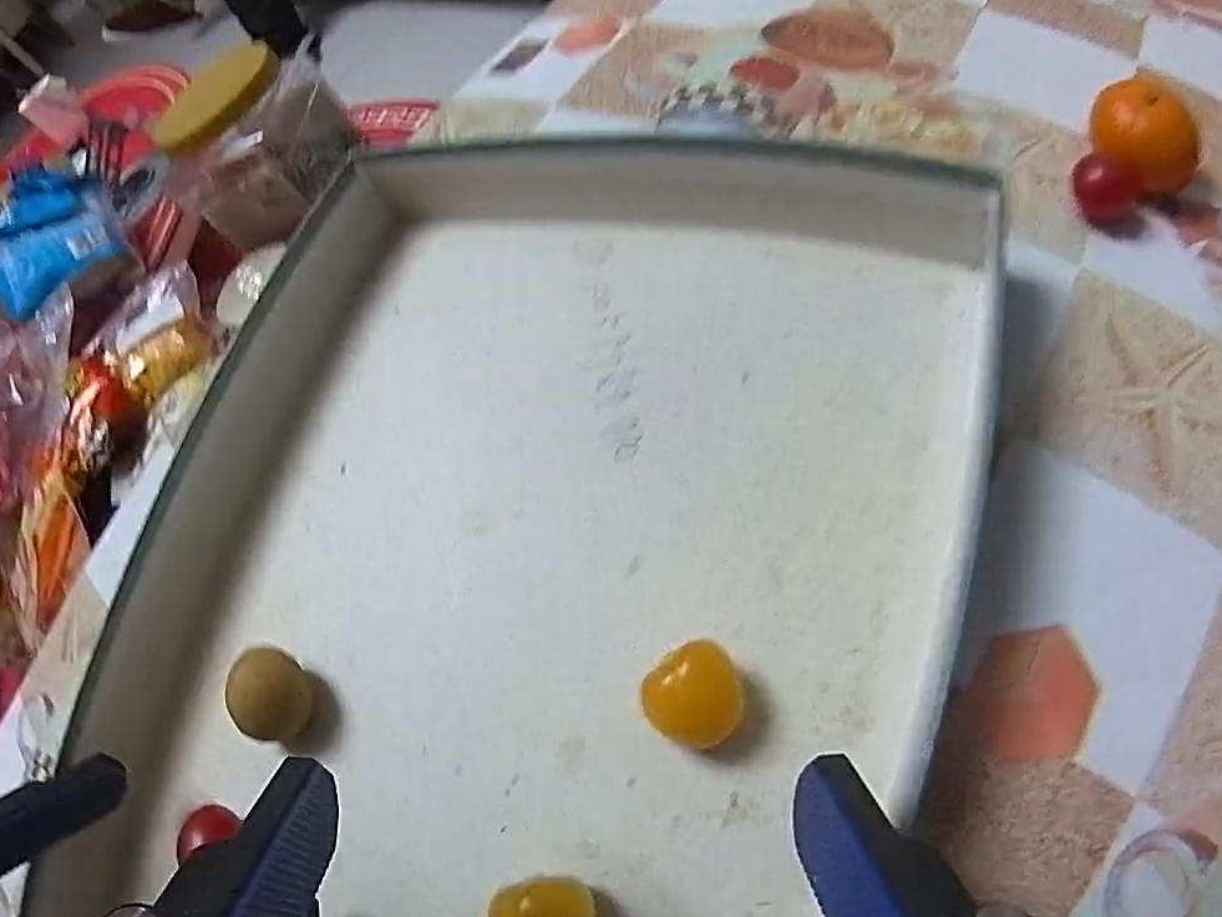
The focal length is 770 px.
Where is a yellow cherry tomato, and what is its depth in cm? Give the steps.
Location: (695, 697)
Opposite edges: (661, 660), (733, 732)
Span in the image = √((733 - 661)² + (732 - 660)²) = 102 px
Real span ≈ 2.1 cm
Depth = focal length · real span / span in the image = 770 · 2.1 / 102 = 15.9 cm
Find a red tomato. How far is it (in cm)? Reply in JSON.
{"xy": [1104, 185], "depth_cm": 15.6}
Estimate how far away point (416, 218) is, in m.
0.25
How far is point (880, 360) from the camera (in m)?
0.18
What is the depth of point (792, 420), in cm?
18.0
